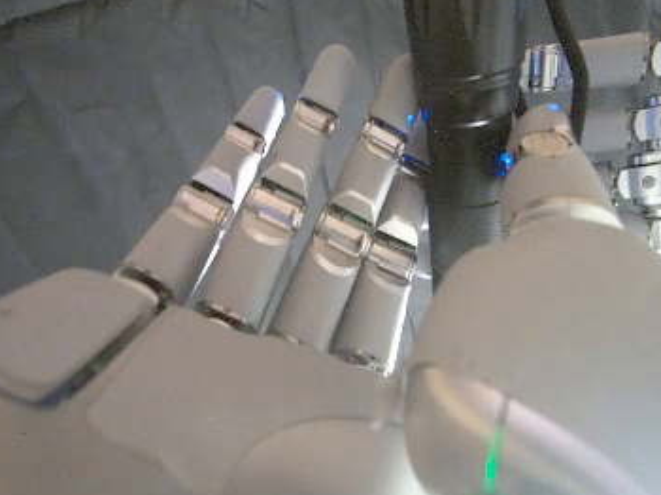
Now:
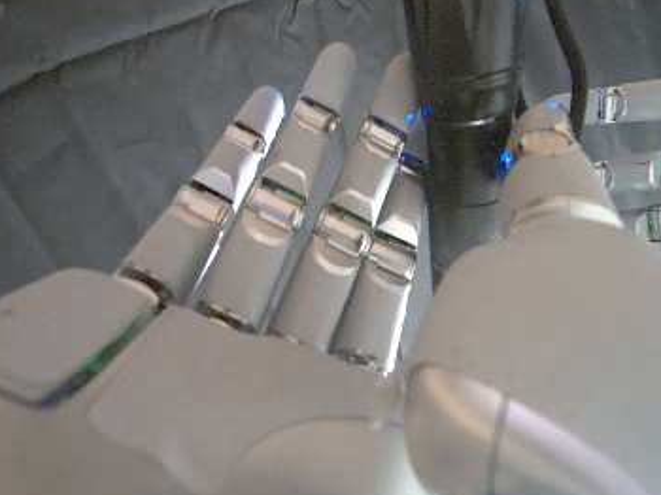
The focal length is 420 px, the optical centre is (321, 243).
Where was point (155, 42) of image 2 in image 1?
[115, 3]
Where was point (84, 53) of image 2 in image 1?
[38, 10]
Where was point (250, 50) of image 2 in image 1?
[215, 17]
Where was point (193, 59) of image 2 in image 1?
[155, 23]
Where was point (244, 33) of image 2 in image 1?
out of view
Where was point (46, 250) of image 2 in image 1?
out of view
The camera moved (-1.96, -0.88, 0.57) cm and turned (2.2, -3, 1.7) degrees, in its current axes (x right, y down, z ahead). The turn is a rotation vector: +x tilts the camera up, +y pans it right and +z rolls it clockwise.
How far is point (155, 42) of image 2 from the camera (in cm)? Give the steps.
In image 1: (115, 3)
Lens distortion: small, but non-square pixels can throw off triangulation
Depth by eye ≈ 46.1 cm
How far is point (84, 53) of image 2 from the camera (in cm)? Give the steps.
In image 1: (38, 10)
Lens distortion: small, but non-square pixels can throw off triangulation
Depth by eye ≈ 44.0 cm
